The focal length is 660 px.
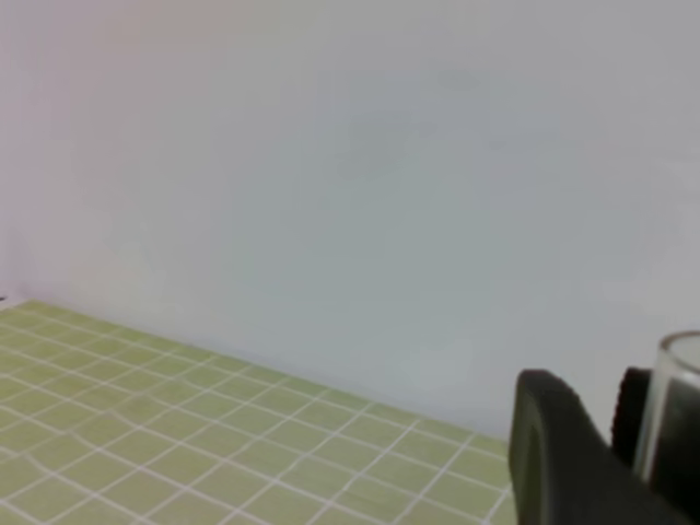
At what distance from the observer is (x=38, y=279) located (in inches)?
32.67

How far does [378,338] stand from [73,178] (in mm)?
398

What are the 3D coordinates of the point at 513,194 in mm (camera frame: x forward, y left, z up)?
(478, -126, 63)

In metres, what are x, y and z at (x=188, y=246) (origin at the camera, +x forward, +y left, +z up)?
(0.671, 0.150, 0.035)

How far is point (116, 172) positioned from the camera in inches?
27.43

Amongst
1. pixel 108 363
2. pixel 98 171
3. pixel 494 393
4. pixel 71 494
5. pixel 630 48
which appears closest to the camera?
pixel 630 48

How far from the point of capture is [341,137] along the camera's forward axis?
539mm

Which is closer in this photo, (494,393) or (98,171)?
(494,393)

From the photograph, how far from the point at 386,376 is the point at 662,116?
295mm

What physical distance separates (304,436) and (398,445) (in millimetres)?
74

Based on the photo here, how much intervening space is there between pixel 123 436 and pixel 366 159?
29.2cm

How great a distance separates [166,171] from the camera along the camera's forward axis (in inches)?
25.86

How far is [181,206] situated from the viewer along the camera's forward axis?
2.165 feet

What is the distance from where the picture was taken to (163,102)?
63.2 cm

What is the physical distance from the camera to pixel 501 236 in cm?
49.2

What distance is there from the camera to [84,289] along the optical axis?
78.3 centimetres

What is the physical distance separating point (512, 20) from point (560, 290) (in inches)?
7.40

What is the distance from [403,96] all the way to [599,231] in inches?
6.79

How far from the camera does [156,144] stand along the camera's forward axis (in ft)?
2.14

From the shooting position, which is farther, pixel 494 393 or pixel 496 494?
pixel 494 393

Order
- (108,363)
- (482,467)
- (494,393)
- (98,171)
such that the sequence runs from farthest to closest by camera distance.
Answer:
(98,171) > (108,363) > (494,393) > (482,467)

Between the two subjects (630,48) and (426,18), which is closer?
(630,48)

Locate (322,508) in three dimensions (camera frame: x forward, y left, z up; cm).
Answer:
(43.9, 1.0, -14.9)
